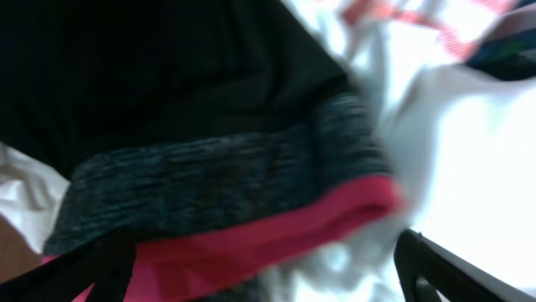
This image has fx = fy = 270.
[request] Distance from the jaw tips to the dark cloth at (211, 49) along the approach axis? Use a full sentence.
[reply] Along where the gripper points, the separation between its tips and the dark cloth at (211, 49) is 8.2 cm.
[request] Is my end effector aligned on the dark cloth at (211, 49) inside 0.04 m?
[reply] No.
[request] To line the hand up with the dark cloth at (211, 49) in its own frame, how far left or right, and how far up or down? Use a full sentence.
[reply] To center the dark cloth at (211, 49) on the tool axis, the gripper moves 2.9 cm left and 5.9 cm up.
